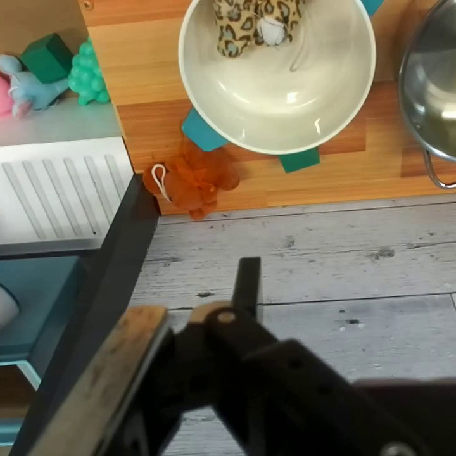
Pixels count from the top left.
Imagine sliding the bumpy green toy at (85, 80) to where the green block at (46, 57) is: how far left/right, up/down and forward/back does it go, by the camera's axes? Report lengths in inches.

Left: 1.3 inches, then up: 0.7 inches, then back: 0.2 inches.

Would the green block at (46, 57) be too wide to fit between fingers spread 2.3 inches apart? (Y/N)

N.

